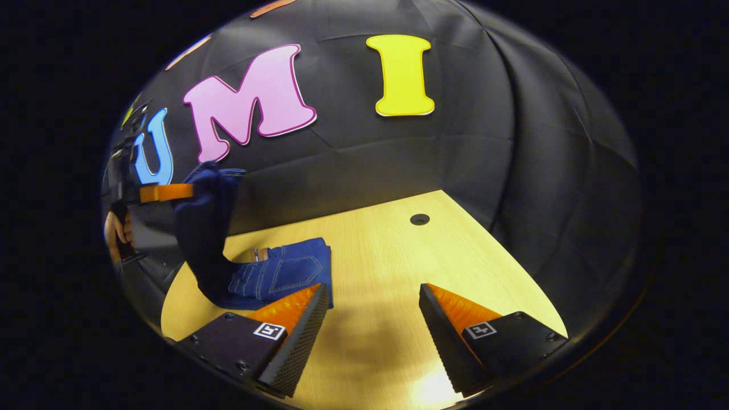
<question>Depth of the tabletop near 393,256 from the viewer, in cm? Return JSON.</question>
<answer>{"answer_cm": 40.0}</answer>
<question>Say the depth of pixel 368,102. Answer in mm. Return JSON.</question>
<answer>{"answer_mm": 374}</answer>
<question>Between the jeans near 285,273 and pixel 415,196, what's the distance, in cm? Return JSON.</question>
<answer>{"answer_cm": 49.4}</answer>
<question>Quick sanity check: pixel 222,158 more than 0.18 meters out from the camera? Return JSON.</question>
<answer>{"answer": true}</answer>
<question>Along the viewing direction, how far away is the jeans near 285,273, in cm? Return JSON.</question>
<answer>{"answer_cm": 36.9}</answer>
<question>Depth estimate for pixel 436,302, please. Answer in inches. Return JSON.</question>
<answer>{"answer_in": 4.1}</answer>
